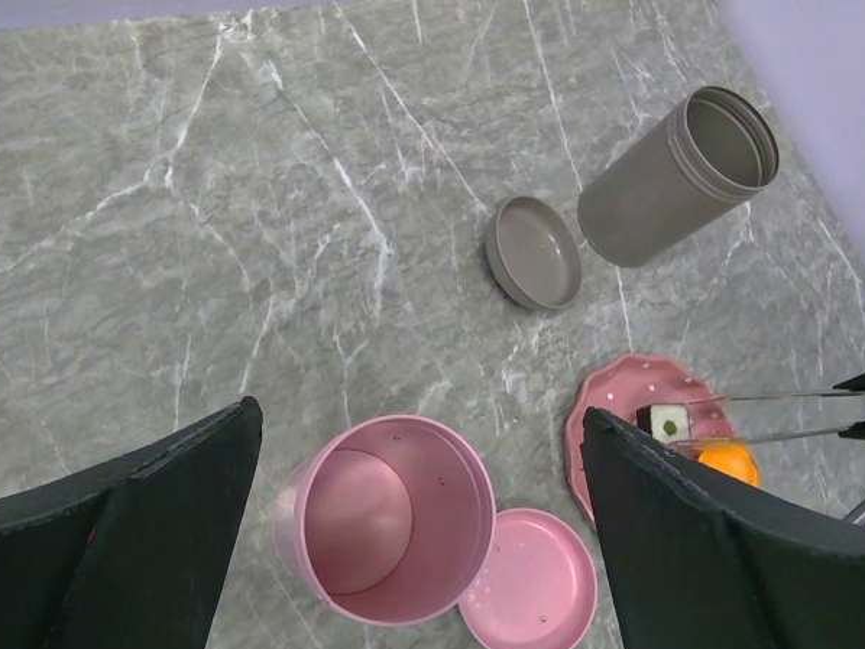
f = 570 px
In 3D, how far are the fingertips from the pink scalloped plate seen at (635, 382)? 44.2 centimetres
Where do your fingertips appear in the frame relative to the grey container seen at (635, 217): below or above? below
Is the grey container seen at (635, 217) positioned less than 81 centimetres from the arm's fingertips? yep
